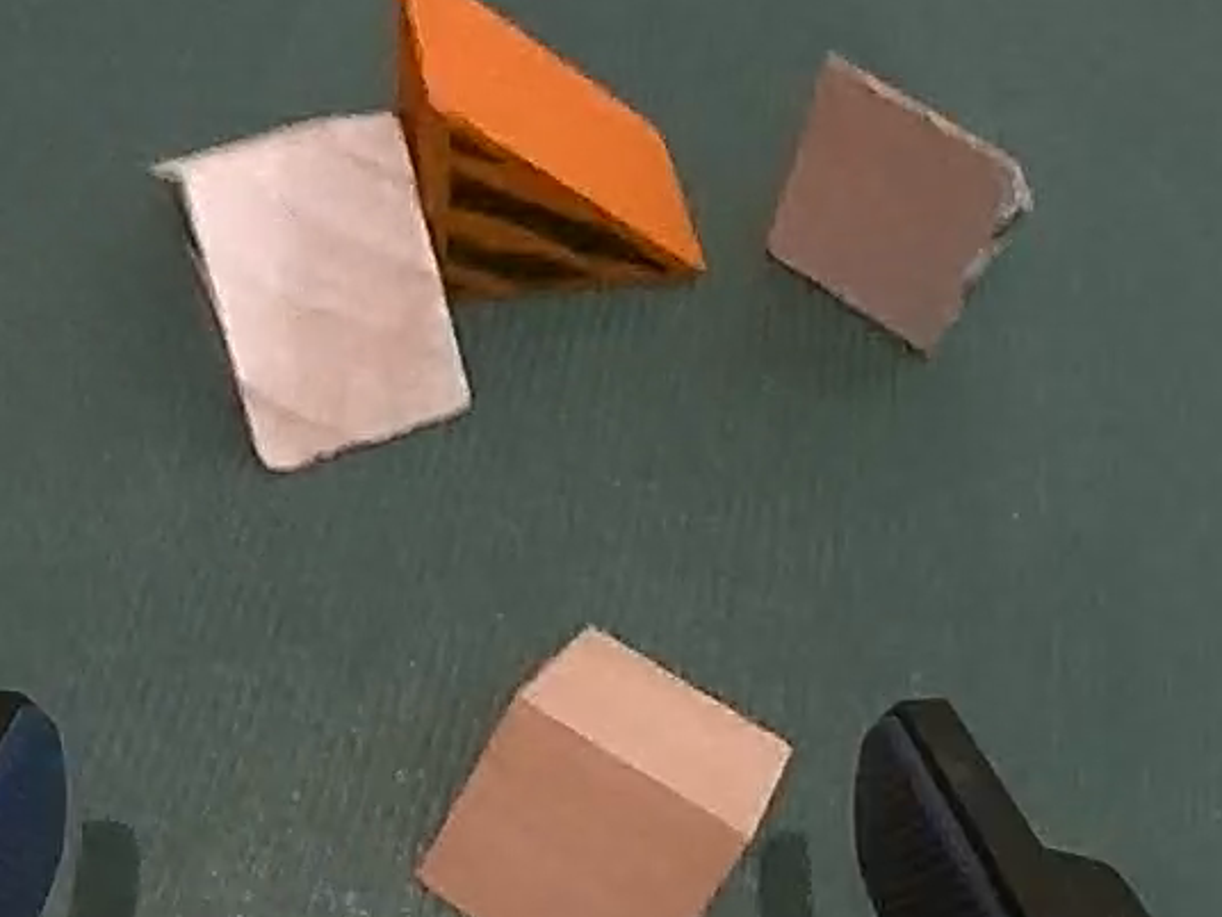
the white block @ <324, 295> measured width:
2.9 cm
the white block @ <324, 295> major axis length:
4.1 cm
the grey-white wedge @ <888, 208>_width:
3.0 cm
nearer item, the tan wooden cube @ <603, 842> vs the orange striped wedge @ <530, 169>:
The tan wooden cube
